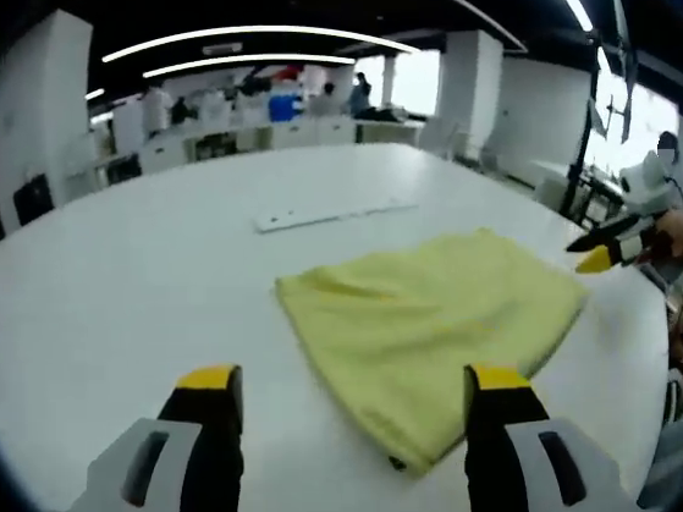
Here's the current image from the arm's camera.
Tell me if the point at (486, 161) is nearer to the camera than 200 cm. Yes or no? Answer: No.
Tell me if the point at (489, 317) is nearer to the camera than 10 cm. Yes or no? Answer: No.
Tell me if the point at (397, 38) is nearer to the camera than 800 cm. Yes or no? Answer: Yes.
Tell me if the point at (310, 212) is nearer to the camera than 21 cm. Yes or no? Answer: No.
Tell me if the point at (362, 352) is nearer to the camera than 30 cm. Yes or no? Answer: Yes.
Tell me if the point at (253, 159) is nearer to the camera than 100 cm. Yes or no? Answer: Yes.
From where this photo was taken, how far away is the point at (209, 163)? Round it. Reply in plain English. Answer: The depth is 74 cm.
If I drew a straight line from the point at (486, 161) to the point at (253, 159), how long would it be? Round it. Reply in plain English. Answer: About 333 cm apart.
